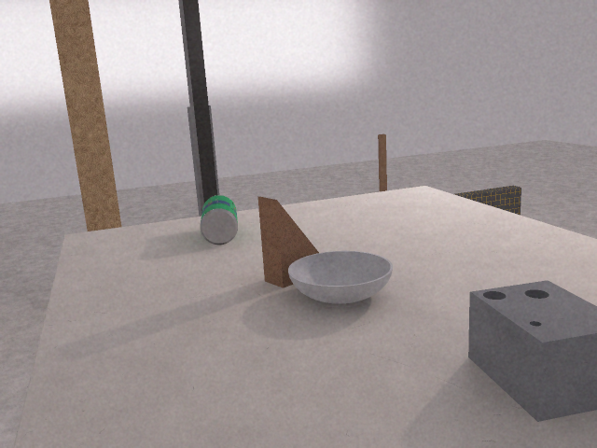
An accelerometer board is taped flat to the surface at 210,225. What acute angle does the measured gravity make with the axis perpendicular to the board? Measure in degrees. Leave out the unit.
90
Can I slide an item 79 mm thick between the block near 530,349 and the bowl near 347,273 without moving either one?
Yes
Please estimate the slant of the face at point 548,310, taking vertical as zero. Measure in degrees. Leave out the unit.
90
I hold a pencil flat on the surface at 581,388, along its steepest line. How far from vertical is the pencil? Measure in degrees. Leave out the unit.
0
